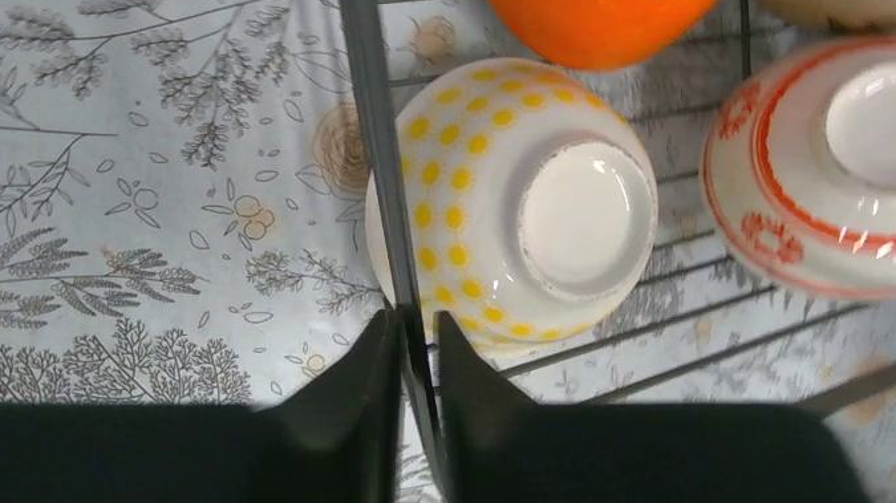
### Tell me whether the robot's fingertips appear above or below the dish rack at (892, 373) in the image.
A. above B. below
A

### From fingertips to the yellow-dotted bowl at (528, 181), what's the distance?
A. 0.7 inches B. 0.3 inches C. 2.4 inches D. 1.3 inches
C

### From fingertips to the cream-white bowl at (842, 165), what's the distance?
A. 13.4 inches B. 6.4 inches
B

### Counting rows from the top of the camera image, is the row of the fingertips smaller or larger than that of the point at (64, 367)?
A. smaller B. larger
A

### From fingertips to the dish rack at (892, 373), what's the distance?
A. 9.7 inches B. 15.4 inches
B

